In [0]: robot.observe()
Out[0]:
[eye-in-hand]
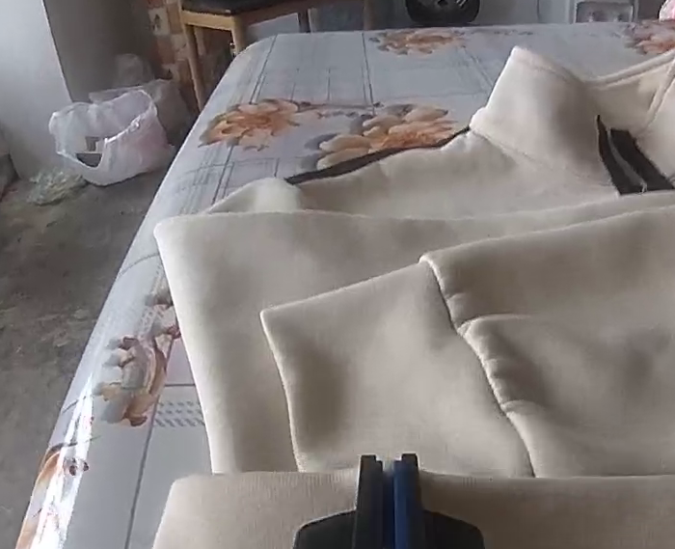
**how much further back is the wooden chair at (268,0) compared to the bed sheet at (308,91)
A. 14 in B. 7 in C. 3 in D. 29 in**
D

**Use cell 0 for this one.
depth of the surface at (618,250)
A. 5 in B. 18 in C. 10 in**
C

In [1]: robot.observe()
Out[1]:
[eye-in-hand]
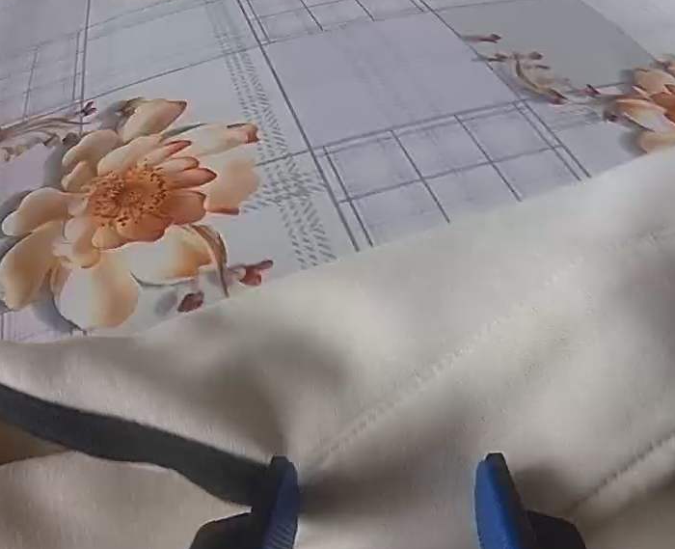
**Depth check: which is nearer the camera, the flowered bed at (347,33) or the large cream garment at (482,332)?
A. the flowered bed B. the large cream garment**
B

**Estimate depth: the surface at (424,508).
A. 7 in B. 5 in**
B

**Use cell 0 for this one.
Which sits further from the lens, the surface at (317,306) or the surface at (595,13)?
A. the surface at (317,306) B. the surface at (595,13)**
B

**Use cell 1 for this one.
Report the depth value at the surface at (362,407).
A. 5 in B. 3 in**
A

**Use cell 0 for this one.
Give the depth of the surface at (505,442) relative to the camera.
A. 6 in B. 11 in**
A

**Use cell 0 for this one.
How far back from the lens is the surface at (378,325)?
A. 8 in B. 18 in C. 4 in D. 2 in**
A

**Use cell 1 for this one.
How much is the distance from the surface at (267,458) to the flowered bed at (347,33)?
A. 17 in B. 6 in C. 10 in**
C

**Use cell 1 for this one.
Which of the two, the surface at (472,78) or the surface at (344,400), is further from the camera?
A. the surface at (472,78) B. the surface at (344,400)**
A

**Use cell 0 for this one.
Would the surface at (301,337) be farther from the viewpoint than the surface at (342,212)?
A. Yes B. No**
B

